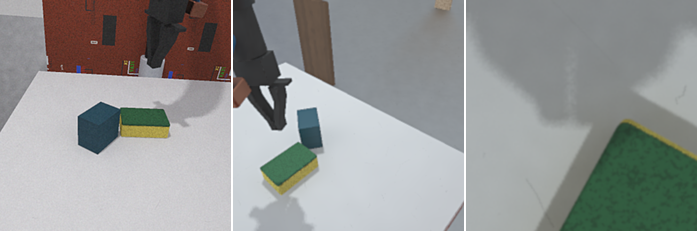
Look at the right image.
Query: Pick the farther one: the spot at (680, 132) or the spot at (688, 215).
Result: spot at (680, 132)
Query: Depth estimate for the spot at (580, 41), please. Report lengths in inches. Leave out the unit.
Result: 9.2
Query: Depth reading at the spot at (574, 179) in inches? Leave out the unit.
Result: 9.3
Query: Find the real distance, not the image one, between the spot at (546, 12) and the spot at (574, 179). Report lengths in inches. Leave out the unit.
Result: 2.7
